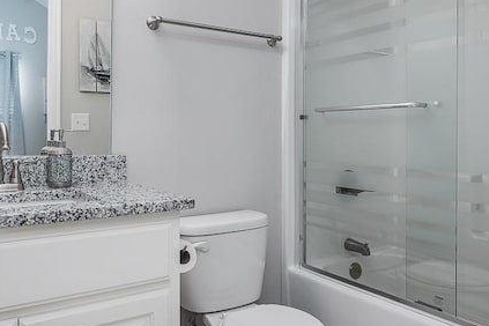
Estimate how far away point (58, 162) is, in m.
1.519
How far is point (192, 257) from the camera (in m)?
1.549
